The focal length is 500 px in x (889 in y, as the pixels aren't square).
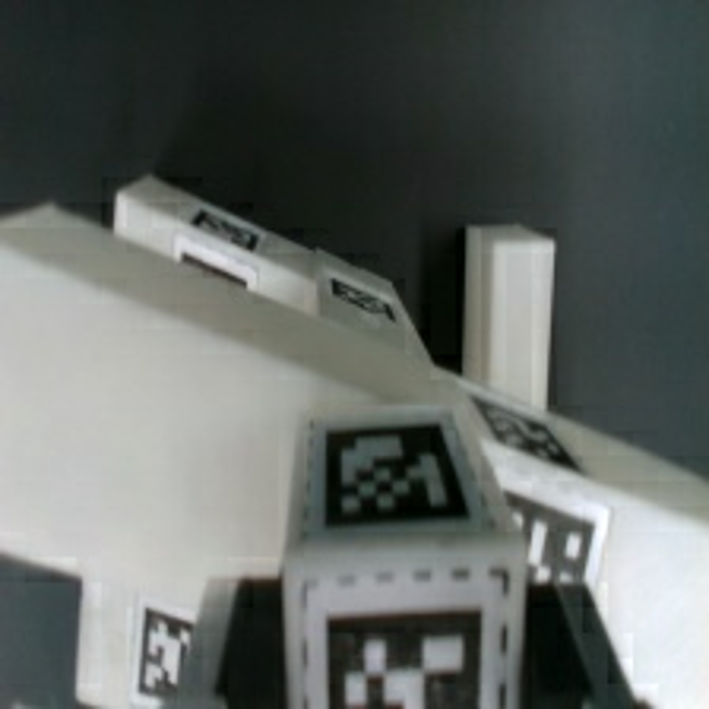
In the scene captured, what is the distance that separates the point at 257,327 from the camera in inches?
3.96

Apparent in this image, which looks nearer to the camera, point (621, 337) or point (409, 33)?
point (409, 33)

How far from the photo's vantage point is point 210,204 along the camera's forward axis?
0.593 feet

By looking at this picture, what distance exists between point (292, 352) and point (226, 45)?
0.103 metres

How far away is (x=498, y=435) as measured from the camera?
0.337 ft

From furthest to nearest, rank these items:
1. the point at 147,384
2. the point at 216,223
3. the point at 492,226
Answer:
1. the point at 492,226
2. the point at 216,223
3. the point at 147,384

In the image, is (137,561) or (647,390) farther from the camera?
(647,390)

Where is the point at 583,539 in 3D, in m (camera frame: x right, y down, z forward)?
(0.045, 0.022, 0.101)

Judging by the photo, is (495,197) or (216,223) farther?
(495,197)

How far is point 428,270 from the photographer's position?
7.59 inches

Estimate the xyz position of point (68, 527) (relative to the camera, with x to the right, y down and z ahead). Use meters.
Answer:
(-0.055, 0.019, 0.095)

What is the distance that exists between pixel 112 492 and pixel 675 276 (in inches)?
8.20

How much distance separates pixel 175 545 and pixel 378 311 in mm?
77

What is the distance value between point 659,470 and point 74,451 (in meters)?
0.125

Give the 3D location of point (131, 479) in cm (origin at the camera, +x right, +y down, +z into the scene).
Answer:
(-4.3, 1.4, 9.5)

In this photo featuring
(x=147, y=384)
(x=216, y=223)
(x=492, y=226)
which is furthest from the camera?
(x=492, y=226)

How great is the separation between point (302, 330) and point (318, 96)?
8.9 centimetres

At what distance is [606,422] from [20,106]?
0.231 m

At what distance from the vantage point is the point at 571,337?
0.663ft

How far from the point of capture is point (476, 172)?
0.622 ft

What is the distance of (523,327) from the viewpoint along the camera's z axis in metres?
0.165

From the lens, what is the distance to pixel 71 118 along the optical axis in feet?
0.569

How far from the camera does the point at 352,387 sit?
9.4cm
